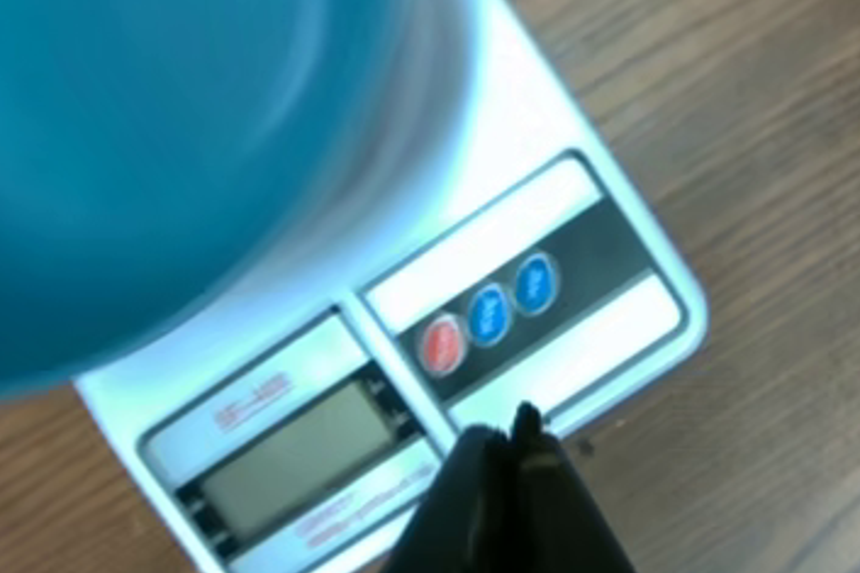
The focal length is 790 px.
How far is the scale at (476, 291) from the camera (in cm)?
21.1
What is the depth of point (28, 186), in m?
0.196
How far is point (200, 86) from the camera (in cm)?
19.7
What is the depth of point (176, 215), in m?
0.191
